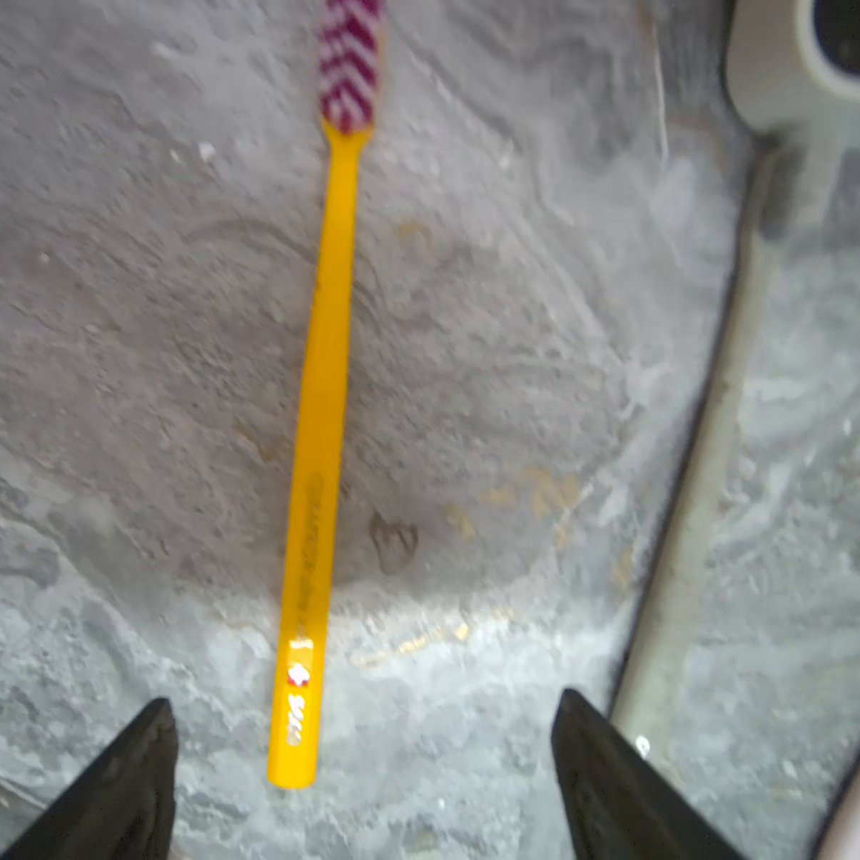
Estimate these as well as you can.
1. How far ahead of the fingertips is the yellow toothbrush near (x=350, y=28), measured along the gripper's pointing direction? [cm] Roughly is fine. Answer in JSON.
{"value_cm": 7}
